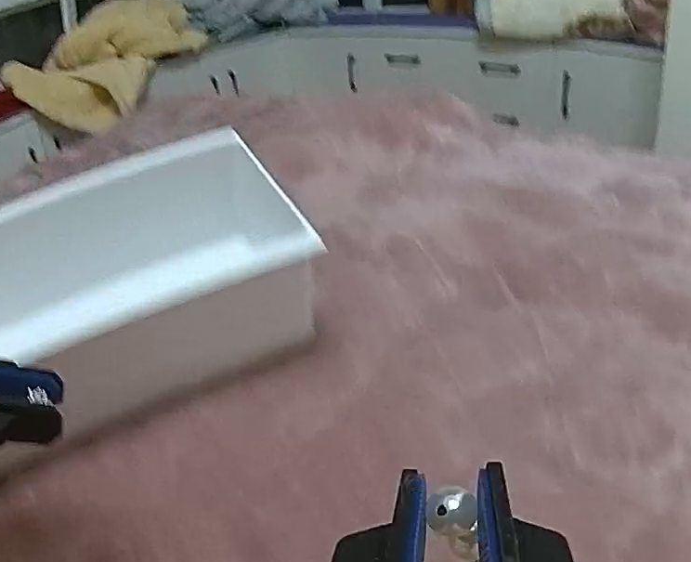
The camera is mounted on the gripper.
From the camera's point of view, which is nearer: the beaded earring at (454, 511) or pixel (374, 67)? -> The beaded earring at (454, 511)
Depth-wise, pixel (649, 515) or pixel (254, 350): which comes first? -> Pixel (649, 515)
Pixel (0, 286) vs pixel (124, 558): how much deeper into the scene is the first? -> 14.7 cm
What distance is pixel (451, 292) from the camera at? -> 45.3 cm
